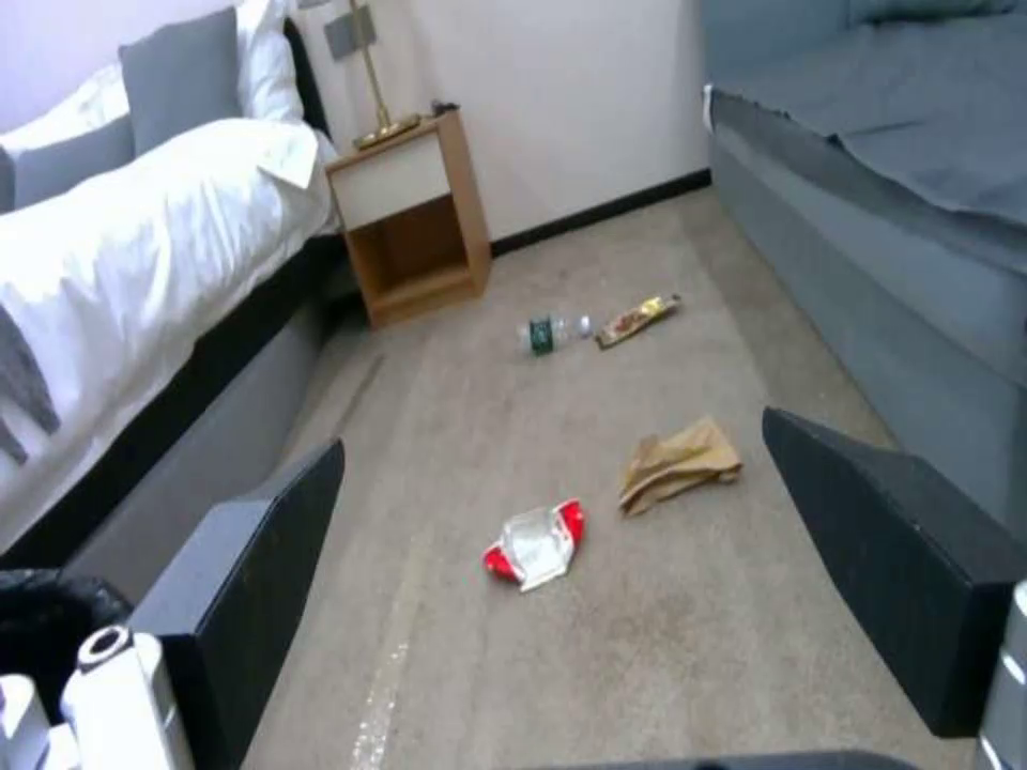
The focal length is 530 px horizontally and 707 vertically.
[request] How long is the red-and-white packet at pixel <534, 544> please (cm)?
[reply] Approx. 15.5cm
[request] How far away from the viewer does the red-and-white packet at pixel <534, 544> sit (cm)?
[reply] Approx. 77.4cm
